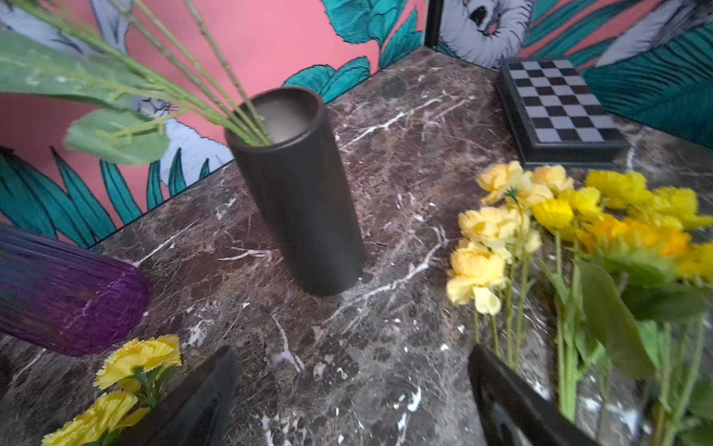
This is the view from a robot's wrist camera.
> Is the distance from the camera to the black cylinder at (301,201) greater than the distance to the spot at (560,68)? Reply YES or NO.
NO
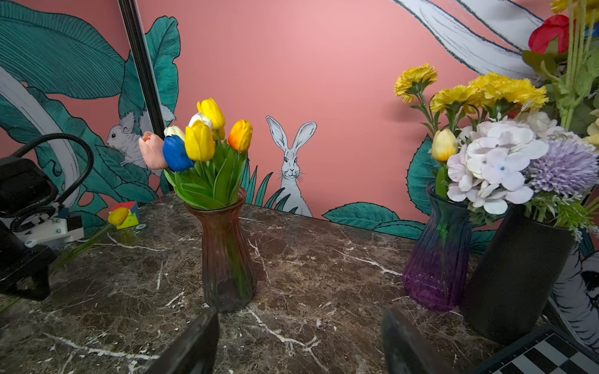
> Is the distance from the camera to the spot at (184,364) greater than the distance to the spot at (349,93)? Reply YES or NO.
NO
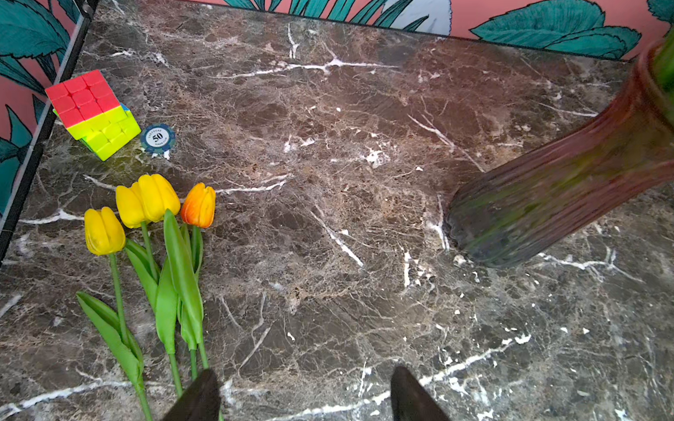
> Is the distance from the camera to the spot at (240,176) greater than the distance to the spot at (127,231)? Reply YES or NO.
YES
